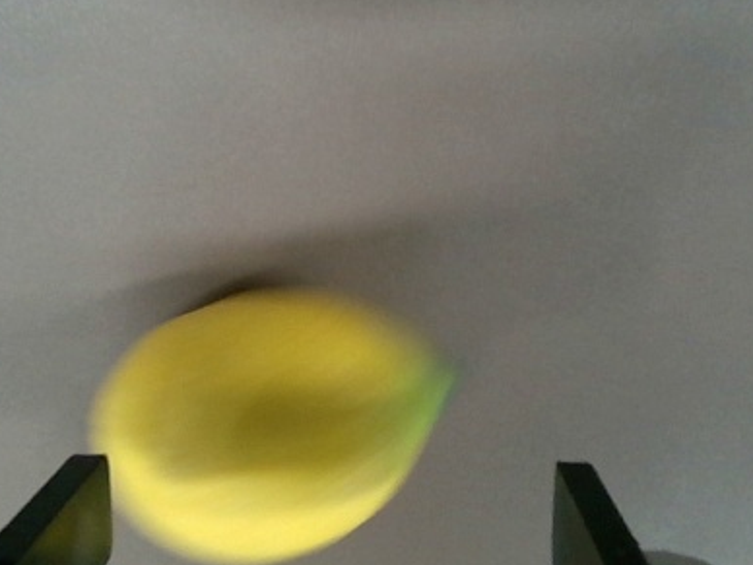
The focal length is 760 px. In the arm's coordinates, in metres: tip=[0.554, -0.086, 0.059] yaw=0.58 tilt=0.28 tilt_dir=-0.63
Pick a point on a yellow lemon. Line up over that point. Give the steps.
Yellow lemon: pixel (272, 414)
Where the gripper would land: (330, 461)
Offset right in the image ≈ -0.013 m
Offset up in the image ≈ 0.011 m
Image right, in the arm's axes = (cos(yaw), sin(yaw)) = (cos(0.58), sin(0.58)) = (0.836, 0.548)
Image up, in the arm's axes = (-sin(yaw), cos(yaw)) = (-0.548, 0.836)
Move = offset right × image right + offset up × image up = -0.013 × (0.836, 0.548) + 0.011 × (-0.548, 0.836) = (-0.017, 0.002) m
Target = tip + move = (0.554, -0.086) + (-0.017, 0.002) = (0.537, -0.084) m
Length of the move = √((-0.017)² + 0.002²) = 0.017 m
Already lined up (within 0.02 m)? 0.017 < 0.02, so yes
